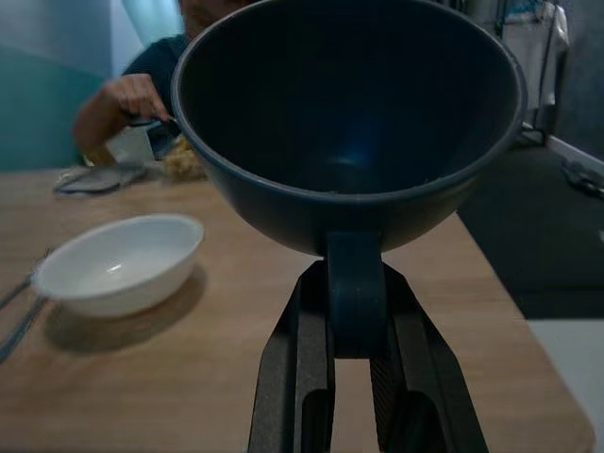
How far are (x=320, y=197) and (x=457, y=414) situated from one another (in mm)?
45

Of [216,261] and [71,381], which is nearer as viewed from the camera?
[71,381]

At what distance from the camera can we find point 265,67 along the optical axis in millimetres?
136

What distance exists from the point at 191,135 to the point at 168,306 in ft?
1.011

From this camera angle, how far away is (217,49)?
4.61 inches

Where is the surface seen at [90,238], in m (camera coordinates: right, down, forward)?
(-0.237, 0.019, 0.424)

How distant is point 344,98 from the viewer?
0.153 metres

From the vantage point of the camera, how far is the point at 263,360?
0.236 ft

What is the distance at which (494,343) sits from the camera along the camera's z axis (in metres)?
0.267

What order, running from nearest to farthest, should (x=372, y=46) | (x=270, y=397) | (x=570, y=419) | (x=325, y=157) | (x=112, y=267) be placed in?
(x=270, y=397) < (x=372, y=46) < (x=325, y=157) < (x=570, y=419) < (x=112, y=267)

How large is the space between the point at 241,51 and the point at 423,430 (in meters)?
0.118

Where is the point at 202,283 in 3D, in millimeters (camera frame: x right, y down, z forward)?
(-101, 63, 387)

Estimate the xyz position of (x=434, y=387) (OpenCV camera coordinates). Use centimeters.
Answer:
(2.3, 2.9, 6.5)

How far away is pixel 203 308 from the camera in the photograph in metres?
0.351

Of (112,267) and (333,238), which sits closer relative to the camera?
(333,238)

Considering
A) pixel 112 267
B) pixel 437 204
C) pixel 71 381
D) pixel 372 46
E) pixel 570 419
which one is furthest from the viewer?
pixel 112 267

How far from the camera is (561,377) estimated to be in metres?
0.237

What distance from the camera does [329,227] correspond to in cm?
8.3

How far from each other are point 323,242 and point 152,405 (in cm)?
23.5

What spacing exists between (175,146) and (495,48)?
719mm

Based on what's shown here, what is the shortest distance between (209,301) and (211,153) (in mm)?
297

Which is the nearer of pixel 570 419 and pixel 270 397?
pixel 270 397

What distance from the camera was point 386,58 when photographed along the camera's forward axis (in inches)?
5.43
